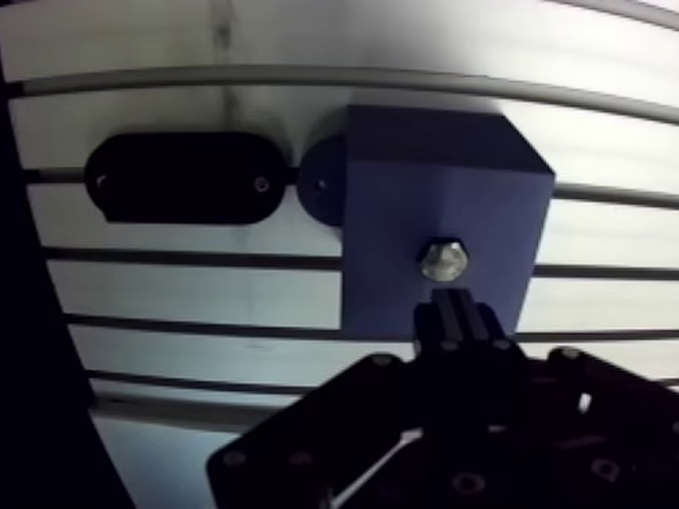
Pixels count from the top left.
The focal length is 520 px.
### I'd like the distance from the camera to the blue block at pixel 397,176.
Depth: 0.174 m.

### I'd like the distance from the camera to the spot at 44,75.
Depth: 0.218 m.

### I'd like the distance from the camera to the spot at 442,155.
Depth: 0.180 m.

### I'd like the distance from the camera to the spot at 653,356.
Depth: 0.315 m.

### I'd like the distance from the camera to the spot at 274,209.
Depth: 0.248 m.

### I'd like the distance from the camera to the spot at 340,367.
Depth: 0.318 m.

